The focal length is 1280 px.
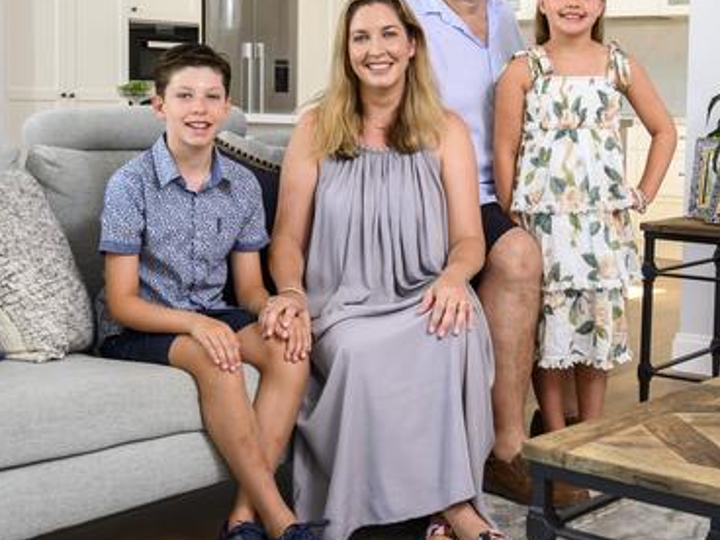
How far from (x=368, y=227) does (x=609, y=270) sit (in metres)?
0.66

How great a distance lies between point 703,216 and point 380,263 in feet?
4.64

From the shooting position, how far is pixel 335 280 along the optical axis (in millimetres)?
2801

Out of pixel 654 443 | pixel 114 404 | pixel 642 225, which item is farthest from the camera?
pixel 642 225

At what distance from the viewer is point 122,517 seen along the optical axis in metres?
2.94

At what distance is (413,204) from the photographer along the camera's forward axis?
2.80 metres

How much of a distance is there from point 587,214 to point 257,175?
2.62ft

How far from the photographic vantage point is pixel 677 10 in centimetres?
786

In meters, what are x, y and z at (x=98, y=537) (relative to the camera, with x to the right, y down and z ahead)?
(-0.56, 0.57, 2.79)

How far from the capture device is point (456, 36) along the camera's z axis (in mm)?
3202

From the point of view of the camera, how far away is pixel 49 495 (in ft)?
7.65

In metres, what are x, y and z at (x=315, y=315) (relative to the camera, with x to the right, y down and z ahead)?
(-0.09, 0.10, 2.75)

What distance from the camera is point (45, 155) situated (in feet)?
9.71

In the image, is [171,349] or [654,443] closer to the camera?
[654,443]

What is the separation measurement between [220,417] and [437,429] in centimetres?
44

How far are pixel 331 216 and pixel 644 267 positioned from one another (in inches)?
55.5

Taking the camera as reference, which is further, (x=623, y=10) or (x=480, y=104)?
(x=623, y=10)

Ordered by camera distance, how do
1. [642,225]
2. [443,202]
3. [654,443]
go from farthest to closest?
1. [642,225]
2. [443,202]
3. [654,443]

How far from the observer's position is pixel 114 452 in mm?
2444

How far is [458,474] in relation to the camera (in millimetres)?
2586

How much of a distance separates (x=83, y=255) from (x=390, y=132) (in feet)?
2.50

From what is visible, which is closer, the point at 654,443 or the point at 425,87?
the point at 654,443

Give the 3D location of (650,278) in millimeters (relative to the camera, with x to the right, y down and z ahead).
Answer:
(868, 26, 3839)
